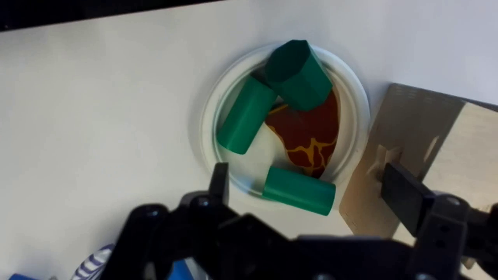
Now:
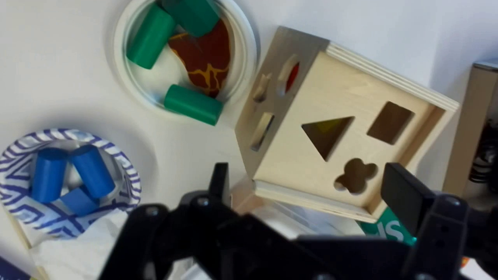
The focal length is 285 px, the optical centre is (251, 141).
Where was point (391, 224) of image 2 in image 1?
out of view
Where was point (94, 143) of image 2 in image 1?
hidden
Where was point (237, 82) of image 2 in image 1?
[346, 156]
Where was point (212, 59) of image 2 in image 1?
[316, 132]
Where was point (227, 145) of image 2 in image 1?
[330, 230]
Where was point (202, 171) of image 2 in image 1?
hidden
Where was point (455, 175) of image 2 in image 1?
out of view
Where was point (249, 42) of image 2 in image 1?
[361, 107]
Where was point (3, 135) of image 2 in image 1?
[73, 242]
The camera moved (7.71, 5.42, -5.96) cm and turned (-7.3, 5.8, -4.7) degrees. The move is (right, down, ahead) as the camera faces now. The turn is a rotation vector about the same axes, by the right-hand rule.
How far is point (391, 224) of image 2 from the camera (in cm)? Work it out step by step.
Same point in image 1: out of view, so can't triangulate
Estimated depth ≈ 39.8 cm
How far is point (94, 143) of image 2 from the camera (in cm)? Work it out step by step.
Same point in image 1: hidden, so can't triangulate
Estimated depth ≈ 30.8 cm
